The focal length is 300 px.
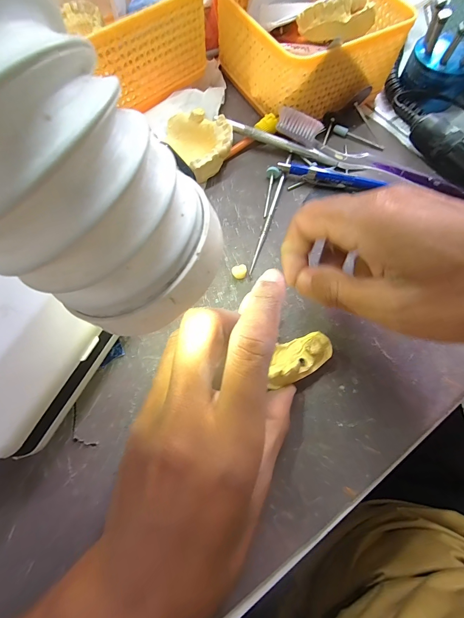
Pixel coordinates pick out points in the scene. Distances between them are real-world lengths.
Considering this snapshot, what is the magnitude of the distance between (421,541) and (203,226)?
17.54 inches

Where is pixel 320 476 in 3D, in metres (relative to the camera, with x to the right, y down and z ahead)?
(0.054, 0.101, 0.180)

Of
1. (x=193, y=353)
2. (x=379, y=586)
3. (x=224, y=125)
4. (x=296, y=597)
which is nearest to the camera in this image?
(x=193, y=353)

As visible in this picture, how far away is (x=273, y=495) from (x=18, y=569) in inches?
5.76

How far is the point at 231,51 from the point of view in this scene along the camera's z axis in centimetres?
27.5

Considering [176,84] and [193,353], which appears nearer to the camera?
[193,353]

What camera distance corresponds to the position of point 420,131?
0.253 metres

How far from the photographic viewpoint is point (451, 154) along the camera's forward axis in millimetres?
242

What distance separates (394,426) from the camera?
0.191 meters

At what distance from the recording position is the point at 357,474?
0.593ft

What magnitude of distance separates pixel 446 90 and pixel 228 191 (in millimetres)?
233

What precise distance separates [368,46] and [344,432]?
0.299m

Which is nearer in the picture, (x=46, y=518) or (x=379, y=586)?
(x=46, y=518)

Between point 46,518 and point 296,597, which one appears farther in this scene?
point 296,597

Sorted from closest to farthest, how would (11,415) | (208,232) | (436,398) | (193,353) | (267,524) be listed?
(208,232) → (193,353) → (11,415) → (267,524) → (436,398)

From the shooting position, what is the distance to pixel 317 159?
0.259 m

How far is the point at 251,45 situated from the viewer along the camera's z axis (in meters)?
0.246

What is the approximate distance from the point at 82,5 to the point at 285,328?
1.096 feet

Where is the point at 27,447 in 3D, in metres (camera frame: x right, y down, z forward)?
(-0.107, 0.072, 0.157)

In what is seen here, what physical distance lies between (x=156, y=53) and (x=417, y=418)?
0.330 m

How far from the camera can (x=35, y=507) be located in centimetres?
17.5

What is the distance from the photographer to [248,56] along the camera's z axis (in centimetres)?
25.6

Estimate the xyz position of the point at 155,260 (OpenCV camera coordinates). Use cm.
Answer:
(-2.2, -1.4, 8.4)
